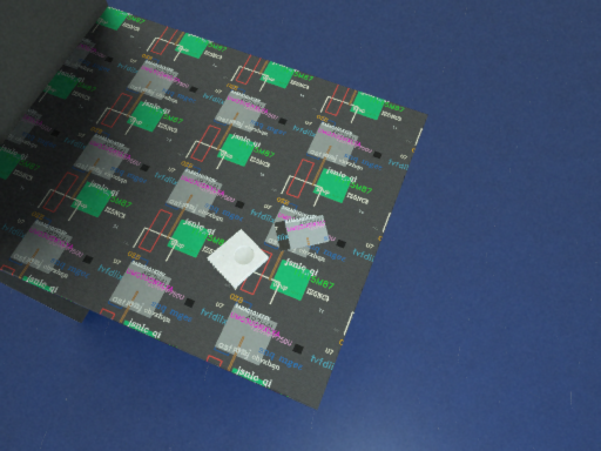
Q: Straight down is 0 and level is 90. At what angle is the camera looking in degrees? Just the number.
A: 23
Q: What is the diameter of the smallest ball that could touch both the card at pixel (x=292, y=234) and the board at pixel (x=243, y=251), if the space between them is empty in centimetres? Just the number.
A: 2.5
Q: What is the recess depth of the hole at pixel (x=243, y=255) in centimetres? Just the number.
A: 0.7
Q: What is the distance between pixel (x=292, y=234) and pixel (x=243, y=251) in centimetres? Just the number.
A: 8.9
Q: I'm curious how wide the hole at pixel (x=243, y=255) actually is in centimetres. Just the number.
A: 3.4
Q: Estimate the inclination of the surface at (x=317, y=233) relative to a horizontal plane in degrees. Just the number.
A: 0
